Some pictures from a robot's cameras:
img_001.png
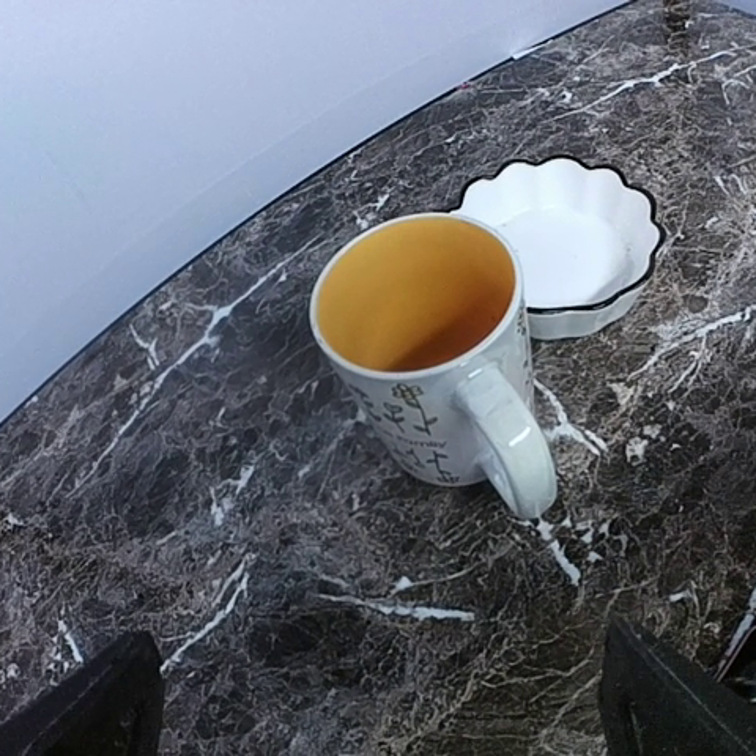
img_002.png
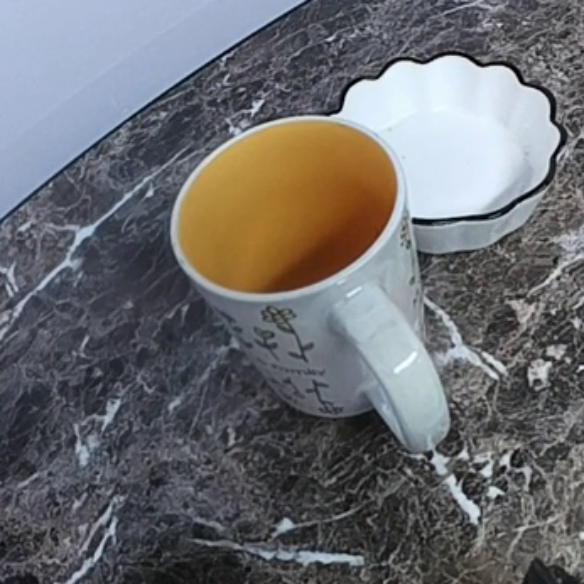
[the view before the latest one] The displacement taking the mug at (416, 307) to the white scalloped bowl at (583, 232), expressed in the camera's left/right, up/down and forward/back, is 4.8 in to the right, 2.6 in up and 3.0 in forward.
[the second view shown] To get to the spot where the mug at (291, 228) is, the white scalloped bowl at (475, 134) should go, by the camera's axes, 4.7 in to the left, 2.9 in down and 3.1 in back.
